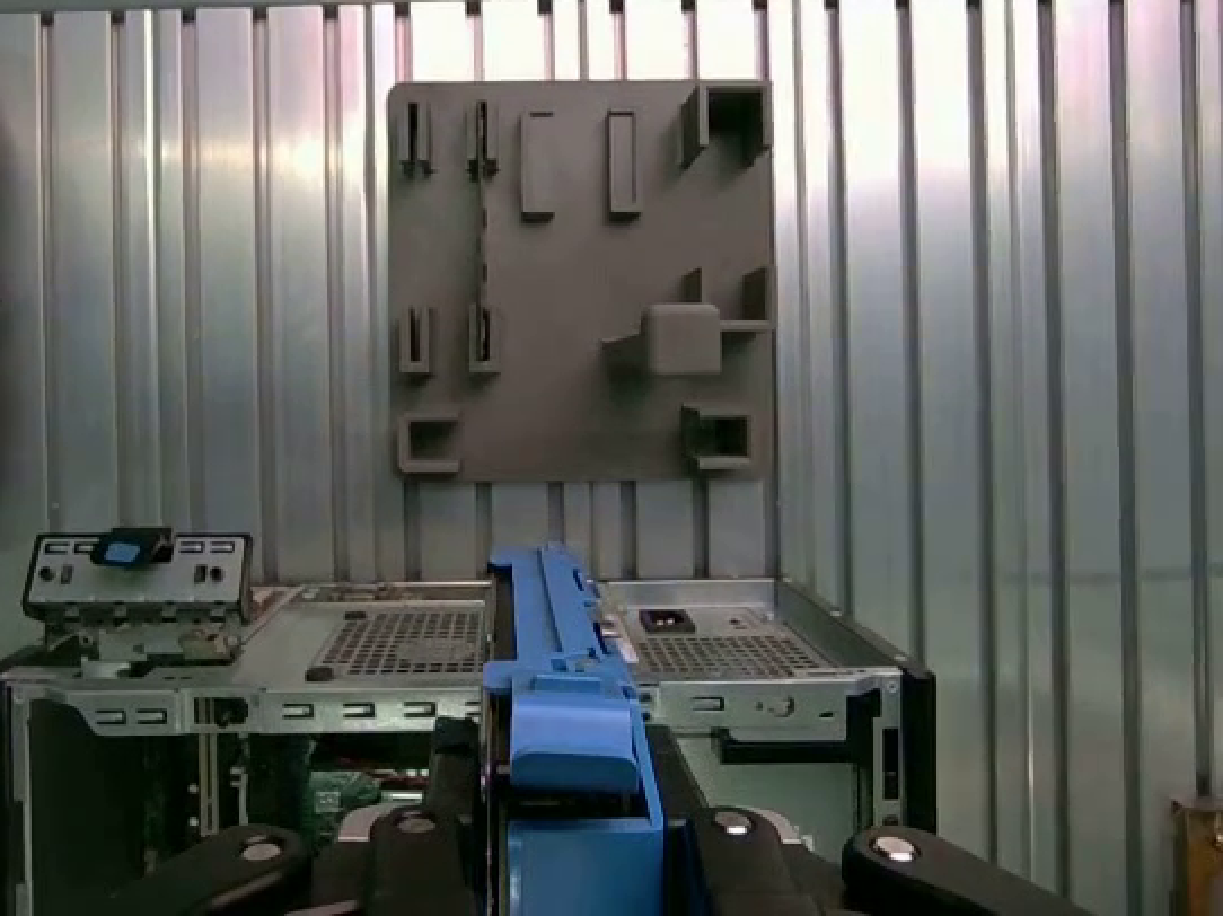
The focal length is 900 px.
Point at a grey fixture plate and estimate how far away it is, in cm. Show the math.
Position in the image: (583, 283)
Edge pixels: (581, 84), (581, 479)
Span in the image = 479 - 84 = 395 px
Actual span ≈ 21.3 cm
Distance = focal length × actual span / span in the image = 900 × 21.3 / 395 = 48.5 cm
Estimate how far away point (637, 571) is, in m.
0.49
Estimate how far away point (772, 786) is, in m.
0.33
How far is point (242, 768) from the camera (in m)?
0.41
